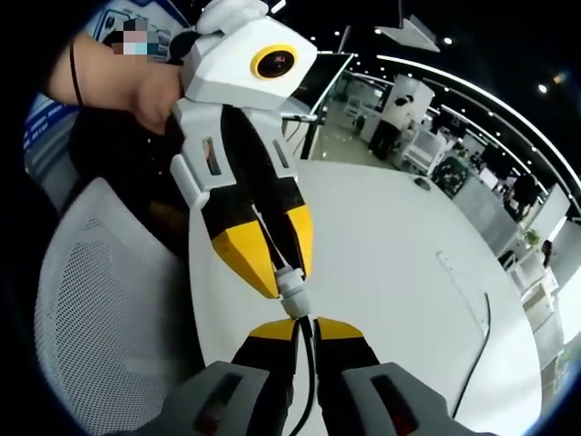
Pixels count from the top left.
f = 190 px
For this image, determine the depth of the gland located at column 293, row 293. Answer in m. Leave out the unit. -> 0.105
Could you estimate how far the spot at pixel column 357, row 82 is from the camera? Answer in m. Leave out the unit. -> 3.767
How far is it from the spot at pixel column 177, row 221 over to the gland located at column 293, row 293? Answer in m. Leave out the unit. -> 0.592
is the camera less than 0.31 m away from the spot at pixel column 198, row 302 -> Yes
